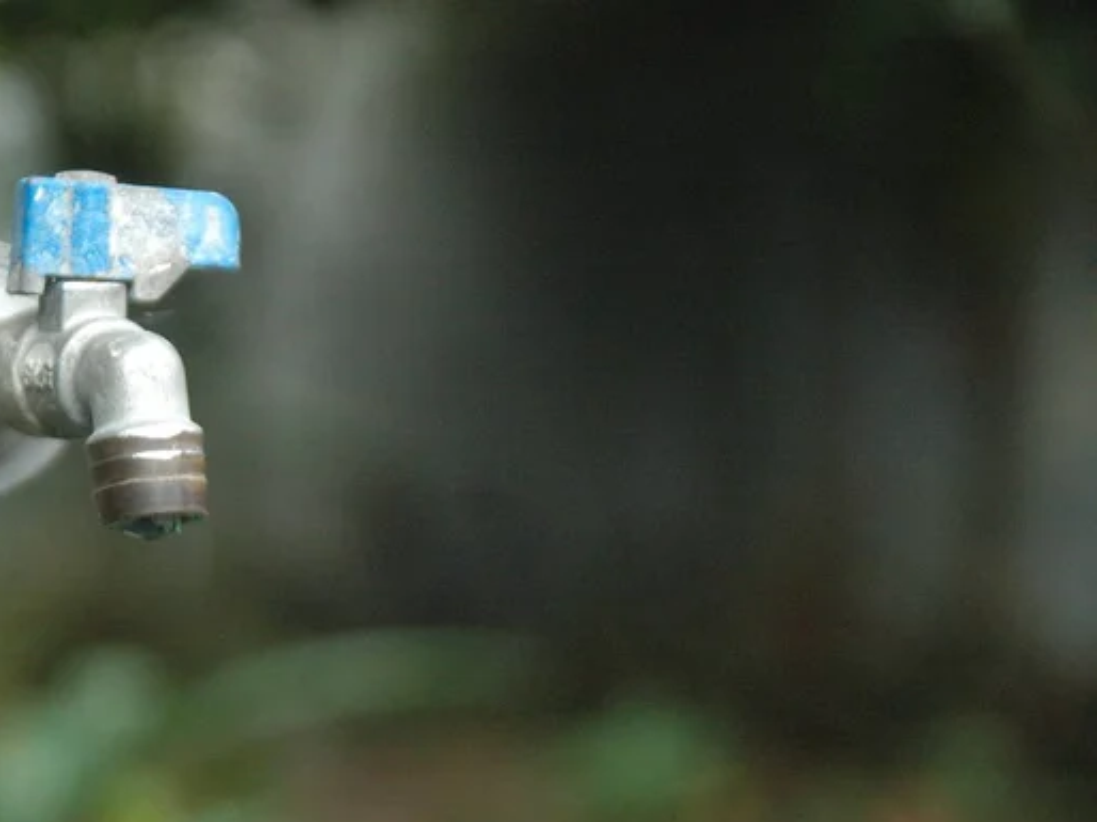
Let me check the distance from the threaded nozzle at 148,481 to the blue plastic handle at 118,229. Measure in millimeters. Approximately 67 mm.
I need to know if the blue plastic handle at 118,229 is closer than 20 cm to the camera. No.
